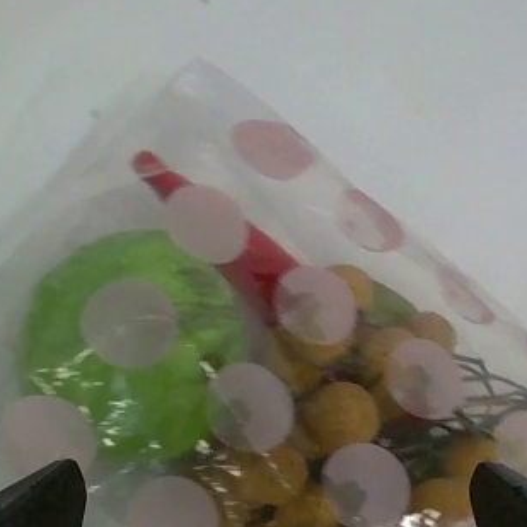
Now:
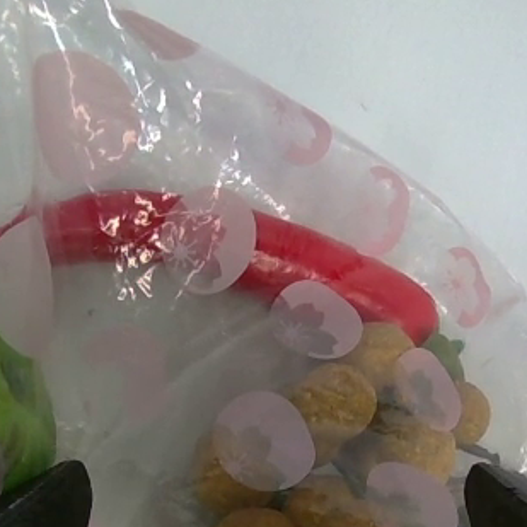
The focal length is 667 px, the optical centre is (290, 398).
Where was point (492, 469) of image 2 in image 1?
on the gripper
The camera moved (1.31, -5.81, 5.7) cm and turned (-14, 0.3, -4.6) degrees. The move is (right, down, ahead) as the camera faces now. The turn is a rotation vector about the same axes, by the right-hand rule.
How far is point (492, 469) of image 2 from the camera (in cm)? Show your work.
Match in image 1: it moves with the camera, so can't triangulate
Estimated depth ≈ 13.9 cm
